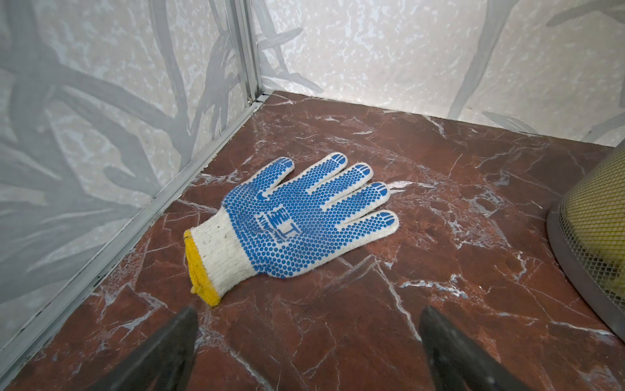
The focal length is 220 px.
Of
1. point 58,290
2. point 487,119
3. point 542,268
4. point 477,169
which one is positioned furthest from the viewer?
point 487,119

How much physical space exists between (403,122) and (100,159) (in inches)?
15.99

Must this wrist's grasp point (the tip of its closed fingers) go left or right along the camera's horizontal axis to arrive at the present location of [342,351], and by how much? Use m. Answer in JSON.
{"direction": "right", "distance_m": 0.023}

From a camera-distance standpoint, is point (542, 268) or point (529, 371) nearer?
point (529, 371)

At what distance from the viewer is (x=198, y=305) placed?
17.6cm

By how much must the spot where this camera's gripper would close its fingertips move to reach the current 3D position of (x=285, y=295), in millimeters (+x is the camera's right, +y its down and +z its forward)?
(-21, 29, 87)

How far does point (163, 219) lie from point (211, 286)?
0.341 ft

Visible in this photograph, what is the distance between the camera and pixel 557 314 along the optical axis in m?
0.177

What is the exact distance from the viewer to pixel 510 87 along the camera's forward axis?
1.134 ft

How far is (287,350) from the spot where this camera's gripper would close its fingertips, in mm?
86

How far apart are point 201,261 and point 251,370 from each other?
0.087 metres

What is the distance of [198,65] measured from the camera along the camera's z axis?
337mm

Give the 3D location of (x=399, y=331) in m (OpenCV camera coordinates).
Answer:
(0.067, 0.098, 0.167)

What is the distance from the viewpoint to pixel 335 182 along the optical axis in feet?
0.856

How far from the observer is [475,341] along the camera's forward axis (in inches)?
6.46

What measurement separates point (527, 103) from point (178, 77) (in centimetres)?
53.8

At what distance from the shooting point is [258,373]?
0.491ft

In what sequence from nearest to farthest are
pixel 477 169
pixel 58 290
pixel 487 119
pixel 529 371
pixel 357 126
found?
pixel 529 371 → pixel 58 290 → pixel 477 169 → pixel 357 126 → pixel 487 119

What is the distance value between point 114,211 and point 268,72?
0.345 m

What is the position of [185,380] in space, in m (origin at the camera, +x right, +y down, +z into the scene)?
(-0.049, 0.068, 0.085)

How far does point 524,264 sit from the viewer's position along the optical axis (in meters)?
0.204

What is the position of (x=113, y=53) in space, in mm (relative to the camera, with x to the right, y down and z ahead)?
(-210, -139, 231)

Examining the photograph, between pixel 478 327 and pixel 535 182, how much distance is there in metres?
0.215

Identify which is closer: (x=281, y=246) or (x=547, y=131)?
(x=281, y=246)

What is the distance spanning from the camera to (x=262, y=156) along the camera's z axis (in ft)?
0.971

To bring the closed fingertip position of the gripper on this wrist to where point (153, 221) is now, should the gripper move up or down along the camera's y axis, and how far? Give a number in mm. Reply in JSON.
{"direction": "up", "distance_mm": 24}

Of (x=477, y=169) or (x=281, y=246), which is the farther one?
(x=477, y=169)
